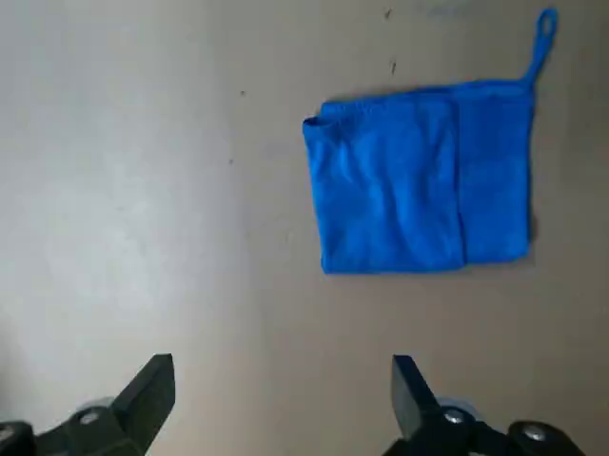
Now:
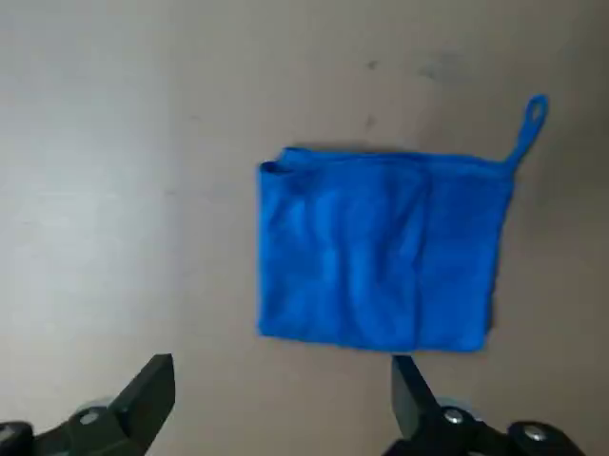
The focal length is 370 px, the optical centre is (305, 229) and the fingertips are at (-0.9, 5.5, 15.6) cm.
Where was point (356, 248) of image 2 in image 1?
[398, 182]
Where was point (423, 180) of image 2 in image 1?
[450, 109]
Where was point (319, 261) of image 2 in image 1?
[367, 199]
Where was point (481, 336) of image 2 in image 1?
[525, 243]
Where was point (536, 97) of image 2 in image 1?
[545, 11]
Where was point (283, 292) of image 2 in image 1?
[340, 232]
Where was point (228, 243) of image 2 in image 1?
[287, 196]
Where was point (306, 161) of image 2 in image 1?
[342, 110]
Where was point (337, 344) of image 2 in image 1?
[395, 271]
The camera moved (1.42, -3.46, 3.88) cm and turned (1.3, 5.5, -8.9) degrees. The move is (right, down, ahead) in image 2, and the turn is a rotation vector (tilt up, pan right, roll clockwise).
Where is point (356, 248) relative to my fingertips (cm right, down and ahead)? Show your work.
In image 1: (398, 182)
Lens distortion: small
With the camera's turn undone = (398, 182) rotated by (-1.3, -5.5, 8.9) degrees = (366, 203)
Shift in y = 203 - 248 = -45 px
Pixels from centre = 203 - 229 = -26 px
Depth = (focal length * move down - pixels from centre * move ahead) / shift = (370 * (-3.46) - (-26) * 3.88) / (-45) = (-1280.2 - (-100.88)) / (-45) = -1179.32 / (-45) = 26.2 cm
Right of the camera = (x - centre x) * depth / focal length = (356 - 305) * 26.2 / 370 = 3.6 cm
Down from the camera = (y - centre y) * depth / focal length = (248 - 229) * 26.2 / 370 = 1.3 cm
From the fingertips = (right, down, depth) - fingertips = (3.6, 1.3, 26.2) - (-0.9, 5.5, 15.6) = (4.5, -4.2, 10.6) cm
Between the fingers? no
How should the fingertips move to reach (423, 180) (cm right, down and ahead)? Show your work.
In image 1: (450, 109)
Lens distortion: small
With the camera's turn undone = (450, 109) rotated by (-1.3, -5.5, 8.9) degrees = (425, 142)
Shift in y = 142 - 180 = -38 px
Pixels from centre = 142 - 229 = -87 px
Depth = (focal length * move down - pixels from centre * move ahead) / shift = (370 * (-3.46) - (-87) * 3.88) / (-38) = (-1280.2 - (-337.56)) / (-38) = -942.64 / (-38) = 24.8 cm
Right of the camera = (x - centre x) * depth / focal length = (423 - 305) * 24.8 / 370 = 7.9 cm
Down from the camera = (y - centre y) * depth / focal length = (180 - 229) * 24.8 / 370 = -3.3 cm
From the fingertips = (right, down, depth) - fingertips = (7.9, -3.3, 24.8) - (-0.9, 5.5, 15.6) = (8.8, -8.8, 9.2) cm
Between the fingers? no
